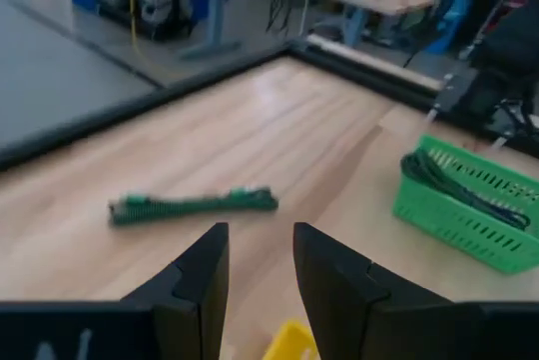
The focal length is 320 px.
If this photo were flipped vertically, which side would the green basket at (512, 249) be on, left or right? right
Would taping a card over the right half of the image leave the green basket at (512, 249) mostly uncovered? no
